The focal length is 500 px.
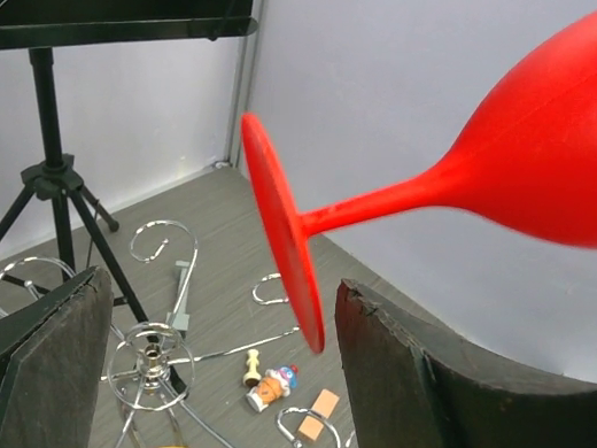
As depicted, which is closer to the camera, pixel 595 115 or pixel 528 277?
pixel 595 115

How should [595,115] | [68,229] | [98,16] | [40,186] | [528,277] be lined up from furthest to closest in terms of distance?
[528,277] → [68,229] → [40,186] → [98,16] → [595,115]

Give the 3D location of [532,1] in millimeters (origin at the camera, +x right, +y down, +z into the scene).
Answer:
(281, -271, 642)

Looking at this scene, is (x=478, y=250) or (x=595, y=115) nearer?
(x=595, y=115)

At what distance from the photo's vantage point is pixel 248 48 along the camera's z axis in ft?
3.058

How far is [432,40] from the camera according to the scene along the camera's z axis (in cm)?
73.5

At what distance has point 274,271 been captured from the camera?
85.2cm

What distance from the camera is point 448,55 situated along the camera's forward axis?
73.0 centimetres

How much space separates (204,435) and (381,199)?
553 millimetres

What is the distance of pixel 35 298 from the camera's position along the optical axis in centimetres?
69.7

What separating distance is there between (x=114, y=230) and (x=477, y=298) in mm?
618

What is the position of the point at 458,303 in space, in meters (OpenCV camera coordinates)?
(0.265, 0.134, 0.872)

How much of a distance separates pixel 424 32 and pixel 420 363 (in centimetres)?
73.1

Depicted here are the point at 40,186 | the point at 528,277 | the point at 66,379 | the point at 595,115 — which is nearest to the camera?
the point at 66,379

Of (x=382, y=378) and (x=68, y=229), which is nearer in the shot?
(x=382, y=378)

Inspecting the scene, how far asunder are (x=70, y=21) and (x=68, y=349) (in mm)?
382

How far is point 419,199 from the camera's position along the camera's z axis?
15.1 cm

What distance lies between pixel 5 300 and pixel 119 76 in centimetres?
38.7

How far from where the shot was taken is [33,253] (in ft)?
2.506

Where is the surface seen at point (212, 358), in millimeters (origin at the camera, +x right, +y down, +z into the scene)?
(-122, 190, 689)

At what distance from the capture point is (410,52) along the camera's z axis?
76.0 centimetres

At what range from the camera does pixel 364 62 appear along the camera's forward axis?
0.814m

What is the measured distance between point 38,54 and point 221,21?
0.174m
